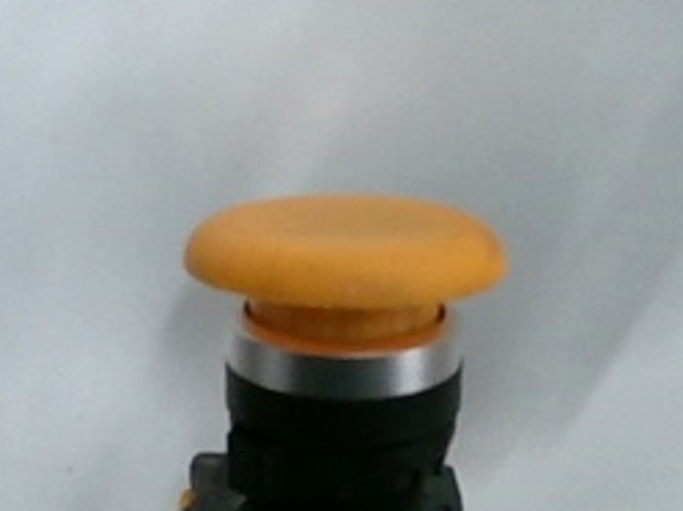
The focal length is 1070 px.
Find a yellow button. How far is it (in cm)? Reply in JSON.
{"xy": [330, 267], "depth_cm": 12.8}
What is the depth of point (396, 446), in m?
0.132
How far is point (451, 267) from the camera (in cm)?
13.1
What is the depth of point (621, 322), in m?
0.196
